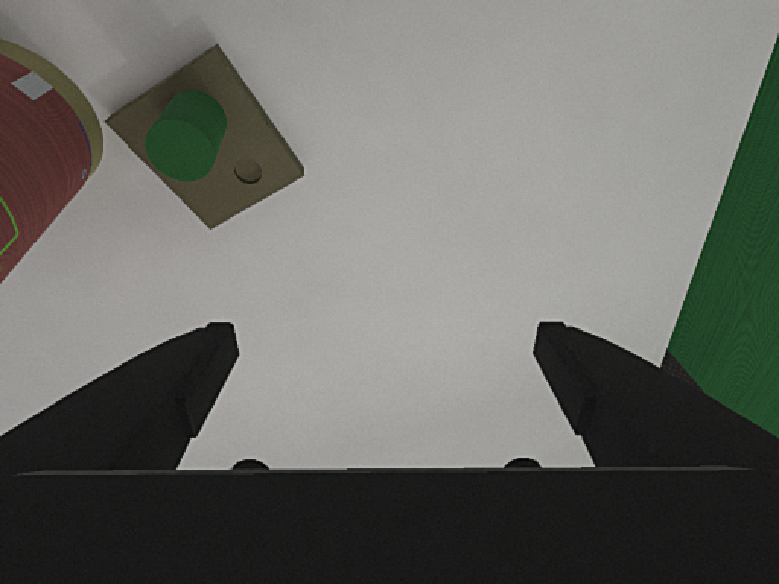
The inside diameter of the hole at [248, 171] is 0.5 inches.
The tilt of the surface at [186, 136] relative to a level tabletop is 0°.
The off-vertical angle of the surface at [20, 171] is 0°.
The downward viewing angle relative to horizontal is 48°.
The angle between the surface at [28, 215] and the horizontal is 90°.
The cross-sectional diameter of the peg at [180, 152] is 0.9 inches.
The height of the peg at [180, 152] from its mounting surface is 1.4 inches.
